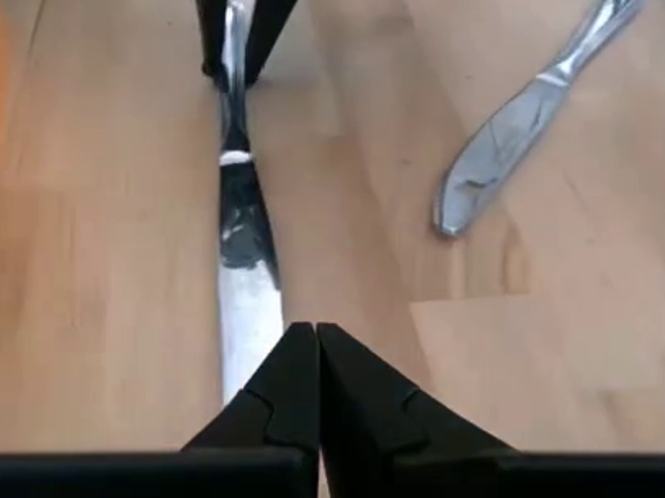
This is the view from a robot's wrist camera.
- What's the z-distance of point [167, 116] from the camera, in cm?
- 21.4 cm
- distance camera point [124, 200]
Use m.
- 0.184 m
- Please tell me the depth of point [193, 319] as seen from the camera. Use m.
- 0.159 m
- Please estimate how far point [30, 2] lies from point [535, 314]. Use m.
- 0.274 m
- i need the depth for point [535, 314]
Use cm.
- 17.8 cm
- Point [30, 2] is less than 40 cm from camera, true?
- yes
